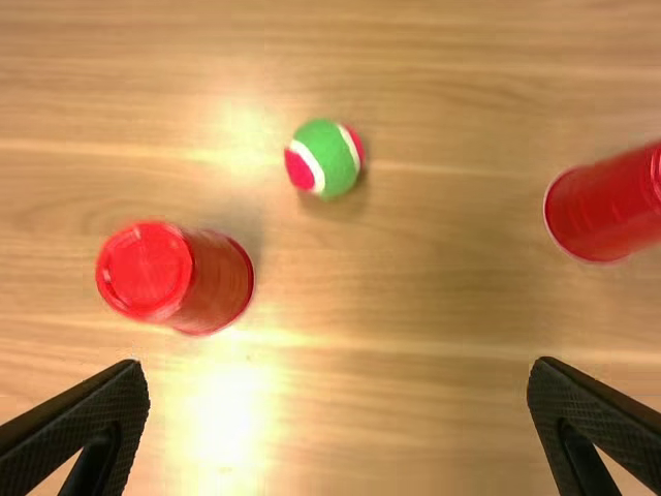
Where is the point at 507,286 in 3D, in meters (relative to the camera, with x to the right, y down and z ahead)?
(0.156, 0.037, 0.362)

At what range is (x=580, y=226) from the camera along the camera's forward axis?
0.333 m

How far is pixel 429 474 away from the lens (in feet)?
1.104

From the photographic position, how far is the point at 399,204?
14.72 inches

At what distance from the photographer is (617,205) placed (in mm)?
292

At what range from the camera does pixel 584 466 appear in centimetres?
6.5

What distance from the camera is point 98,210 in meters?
0.371

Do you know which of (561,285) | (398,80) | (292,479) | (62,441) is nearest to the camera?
(62,441)

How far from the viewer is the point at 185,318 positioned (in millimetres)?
276

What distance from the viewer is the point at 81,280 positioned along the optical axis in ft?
1.184

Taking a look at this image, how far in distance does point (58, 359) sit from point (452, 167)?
39.4 centimetres

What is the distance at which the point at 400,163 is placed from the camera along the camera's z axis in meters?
0.380

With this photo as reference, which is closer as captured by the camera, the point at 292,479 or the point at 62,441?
the point at 62,441

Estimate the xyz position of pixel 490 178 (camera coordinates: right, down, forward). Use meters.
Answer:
(0.147, -0.064, 0.378)

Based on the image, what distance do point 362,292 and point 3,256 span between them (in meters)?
0.327

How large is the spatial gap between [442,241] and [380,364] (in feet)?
0.404

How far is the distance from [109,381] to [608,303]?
1.341ft

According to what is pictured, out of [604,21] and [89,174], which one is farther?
[604,21]

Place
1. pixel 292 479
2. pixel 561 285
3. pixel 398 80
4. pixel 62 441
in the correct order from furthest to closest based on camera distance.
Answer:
pixel 398 80, pixel 561 285, pixel 292 479, pixel 62 441

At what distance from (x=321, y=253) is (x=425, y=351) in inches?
4.93

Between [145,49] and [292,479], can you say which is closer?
[292,479]

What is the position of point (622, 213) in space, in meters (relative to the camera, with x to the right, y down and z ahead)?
(0.209, -0.024, 0.290)

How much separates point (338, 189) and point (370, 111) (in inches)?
3.96
